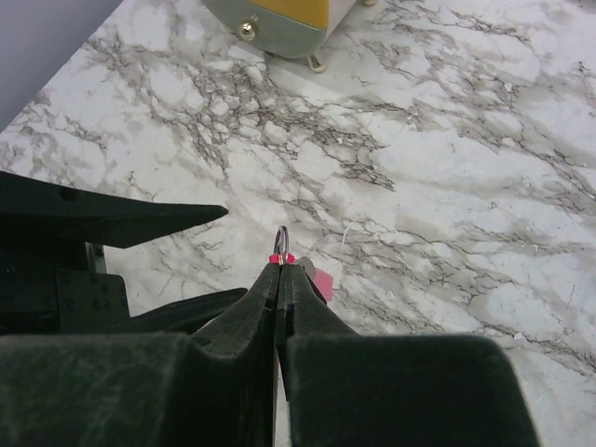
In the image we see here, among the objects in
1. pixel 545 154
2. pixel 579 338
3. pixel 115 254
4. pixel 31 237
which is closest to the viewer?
pixel 31 237

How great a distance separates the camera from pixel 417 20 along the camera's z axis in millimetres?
478

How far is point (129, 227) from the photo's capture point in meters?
0.200

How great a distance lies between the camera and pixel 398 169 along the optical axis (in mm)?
418

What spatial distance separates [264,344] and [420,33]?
509 millimetres

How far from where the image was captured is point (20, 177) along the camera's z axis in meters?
0.162

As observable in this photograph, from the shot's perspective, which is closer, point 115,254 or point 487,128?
point 487,128

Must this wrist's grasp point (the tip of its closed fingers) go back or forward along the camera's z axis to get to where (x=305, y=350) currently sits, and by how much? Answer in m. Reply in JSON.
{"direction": "back", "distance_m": 0.114}

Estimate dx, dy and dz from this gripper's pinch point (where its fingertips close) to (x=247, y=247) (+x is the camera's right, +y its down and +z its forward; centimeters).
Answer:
(-5.4, 0.7, 27.3)

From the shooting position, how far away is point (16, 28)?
0.541 m

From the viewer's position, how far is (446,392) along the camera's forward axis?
32 mm

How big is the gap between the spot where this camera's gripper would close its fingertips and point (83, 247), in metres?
0.136

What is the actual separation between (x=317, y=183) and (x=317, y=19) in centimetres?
17.3

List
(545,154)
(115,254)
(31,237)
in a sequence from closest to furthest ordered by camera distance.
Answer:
(31,237), (545,154), (115,254)

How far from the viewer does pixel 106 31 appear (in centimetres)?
58.4

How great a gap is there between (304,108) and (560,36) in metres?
0.318

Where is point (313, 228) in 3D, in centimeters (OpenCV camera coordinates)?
(1.5, 0.4, 41.5)

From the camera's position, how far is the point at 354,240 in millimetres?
402

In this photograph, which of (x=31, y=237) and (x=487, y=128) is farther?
(x=487, y=128)

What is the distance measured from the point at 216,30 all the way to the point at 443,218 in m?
0.422

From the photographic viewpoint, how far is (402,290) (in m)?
0.377

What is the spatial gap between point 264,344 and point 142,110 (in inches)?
20.76

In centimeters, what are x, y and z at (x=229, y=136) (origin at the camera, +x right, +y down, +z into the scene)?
(-9.1, -11.5, 47.5)

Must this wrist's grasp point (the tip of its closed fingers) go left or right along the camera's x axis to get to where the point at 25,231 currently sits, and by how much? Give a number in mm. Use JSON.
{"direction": "left", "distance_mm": 124}

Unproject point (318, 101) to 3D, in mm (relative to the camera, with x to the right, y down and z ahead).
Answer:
(24, -157, 466)

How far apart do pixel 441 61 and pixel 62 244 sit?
0.452 m

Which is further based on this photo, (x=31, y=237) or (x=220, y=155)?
(x=220, y=155)
